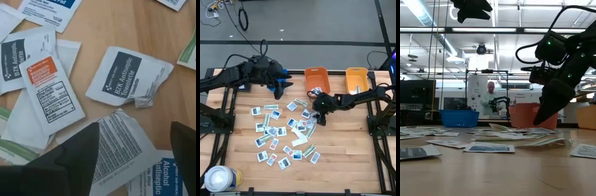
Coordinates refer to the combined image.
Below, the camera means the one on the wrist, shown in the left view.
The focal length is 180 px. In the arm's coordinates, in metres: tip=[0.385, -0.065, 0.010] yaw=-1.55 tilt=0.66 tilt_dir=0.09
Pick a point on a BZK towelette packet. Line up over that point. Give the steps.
BZK towelette packet: pixel (129, 76)
Where the gripper would land: (136, 131)
Offset right in the image ≈ -0.004 m
Offset up in the image ≈ 0.041 m
Image right, in the arm's axes = (cos(yaw), sin(yaw)) = (cos(-1.55), sin(-1.55)) = (0.021, -1.000)
Image up, in the arm's axes = (-sin(yaw), cos(yaw)) = (1.000, 0.021)
Move = offset right * image right + offset up * image up = -0.004 * (0.021, -1.000) + 0.041 * (1.000, 0.021) = (0.041, 0.005) m
Goal = tip + move = (0.385, -0.065) + (0.041, 0.005) = (0.426, -0.060) m
Length of the move = sqrt(0.041^2 + 0.005^2) = 0.041 m
Lined up before moving (within 0.02 m)? 0.041 >= 0.02, so no
